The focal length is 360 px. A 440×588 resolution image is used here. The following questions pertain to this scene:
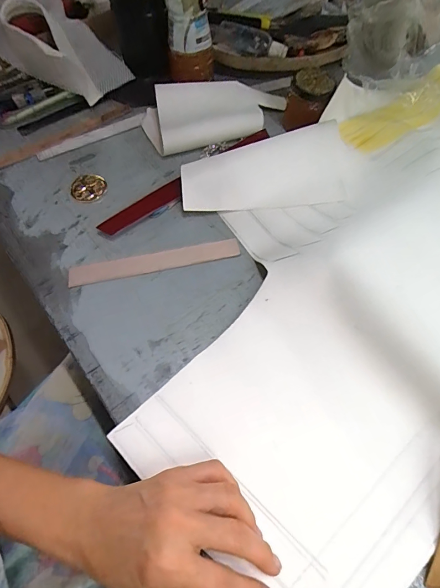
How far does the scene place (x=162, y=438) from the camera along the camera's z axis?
12.69 inches

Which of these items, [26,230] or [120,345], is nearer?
[120,345]

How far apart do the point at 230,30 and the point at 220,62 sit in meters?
0.119

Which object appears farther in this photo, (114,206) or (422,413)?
(114,206)

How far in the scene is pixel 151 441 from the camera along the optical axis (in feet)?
1.051

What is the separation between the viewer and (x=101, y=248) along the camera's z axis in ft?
1.377

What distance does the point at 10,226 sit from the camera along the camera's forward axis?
443 millimetres

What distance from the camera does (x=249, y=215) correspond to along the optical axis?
0.439 meters

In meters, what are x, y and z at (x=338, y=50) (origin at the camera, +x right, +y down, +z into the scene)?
(0.181, -0.371, 0.541)

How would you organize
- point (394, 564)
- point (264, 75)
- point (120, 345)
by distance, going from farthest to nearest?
point (264, 75), point (120, 345), point (394, 564)

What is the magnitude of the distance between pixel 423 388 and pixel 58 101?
60.4 cm

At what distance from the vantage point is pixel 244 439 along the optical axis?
325 mm

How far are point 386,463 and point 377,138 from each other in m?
0.402

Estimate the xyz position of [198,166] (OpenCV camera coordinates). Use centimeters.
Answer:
(-2.7, -15.7, 44.1)

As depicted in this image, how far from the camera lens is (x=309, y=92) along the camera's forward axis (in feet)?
1.482

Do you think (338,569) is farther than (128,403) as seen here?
No

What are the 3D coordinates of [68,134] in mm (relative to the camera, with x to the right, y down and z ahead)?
(-218, -229, 515)

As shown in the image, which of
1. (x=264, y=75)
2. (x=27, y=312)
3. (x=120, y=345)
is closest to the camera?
(x=120, y=345)

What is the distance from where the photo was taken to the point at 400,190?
405mm

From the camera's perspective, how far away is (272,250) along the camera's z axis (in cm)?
40.0

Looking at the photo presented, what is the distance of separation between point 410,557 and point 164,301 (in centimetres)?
30.4

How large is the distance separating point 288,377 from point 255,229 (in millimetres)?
180

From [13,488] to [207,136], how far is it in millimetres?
445
